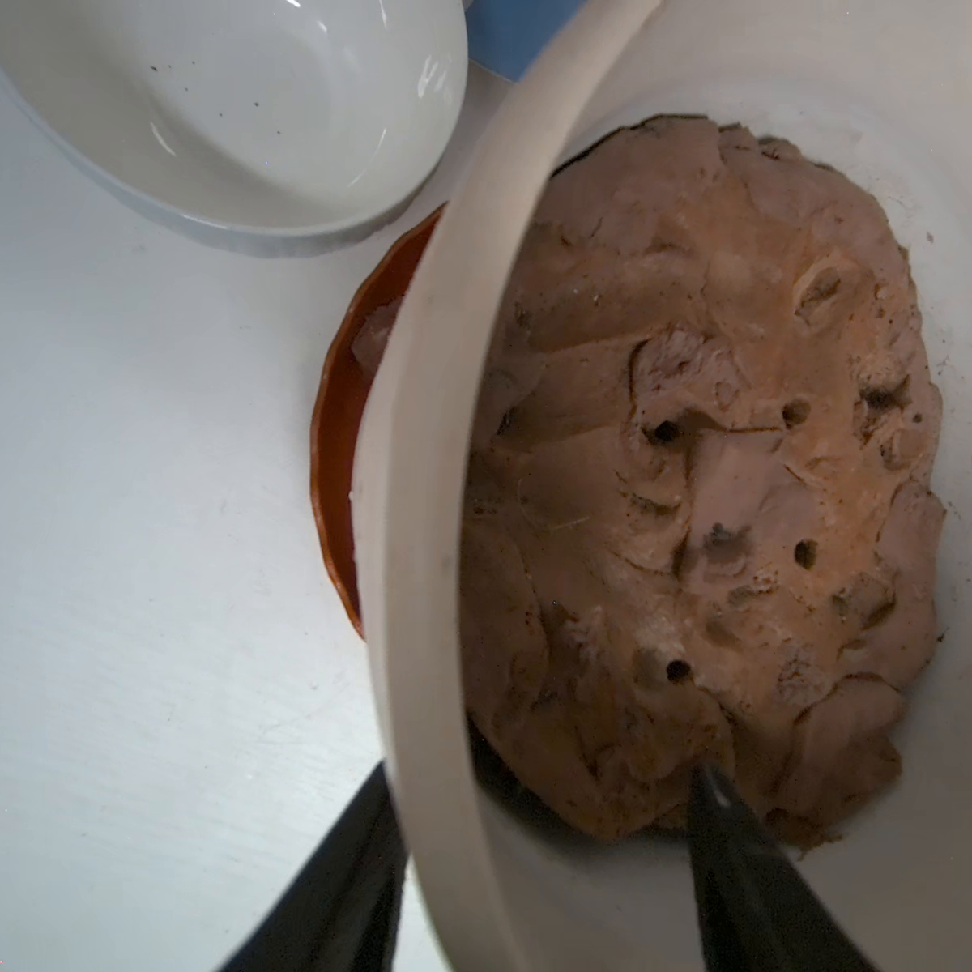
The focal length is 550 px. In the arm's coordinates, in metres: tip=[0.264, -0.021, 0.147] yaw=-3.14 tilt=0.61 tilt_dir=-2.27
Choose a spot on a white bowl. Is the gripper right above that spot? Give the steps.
White bowl: pixel (264, 119)
Spot straight below the gripper: (501, 715)
Gap right in the image ~ -0.052 m
Gap up in the image ~ 0.166 m
Image right, in the arm's axes = (cos(yaw), sin(yaw)) = (cos(-3.14), sin(-3.14)) = (-1.000, -0.002)
Image up, in the arm's axes = (-sin(yaw), cos(yaw)) = (0.002, -1.000)
Move = gap right * image right + gap up * image up = -0.052 * (-1.000, -0.002) + 0.166 * (0.002, -1.000) = (0.052, -0.166) m
New position = tip + move = (0.264, -0.021) + (0.052, -0.166) = (0.316, -0.187) m
Distance to move = sqrt(0.052**2 + (-0.166)**2) = 0.174 m
Lined up (within 0.02 m)? 0.174 >= 0.02, so no
